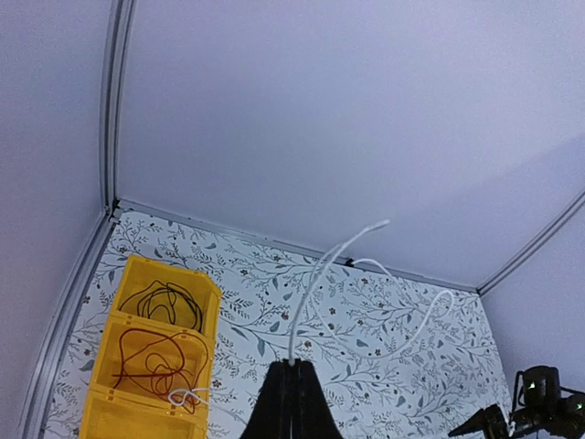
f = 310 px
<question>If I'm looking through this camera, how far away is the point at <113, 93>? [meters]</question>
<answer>0.469 m</answer>
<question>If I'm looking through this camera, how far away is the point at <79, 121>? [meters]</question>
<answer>0.410 m</answer>
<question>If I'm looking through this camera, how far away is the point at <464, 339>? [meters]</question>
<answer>0.752 m</answer>
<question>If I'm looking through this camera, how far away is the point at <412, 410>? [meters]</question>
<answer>0.551 m</answer>
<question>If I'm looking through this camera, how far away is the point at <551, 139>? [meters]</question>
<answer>0.537 m</answer>
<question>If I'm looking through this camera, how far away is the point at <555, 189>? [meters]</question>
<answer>0.642 m</answer>
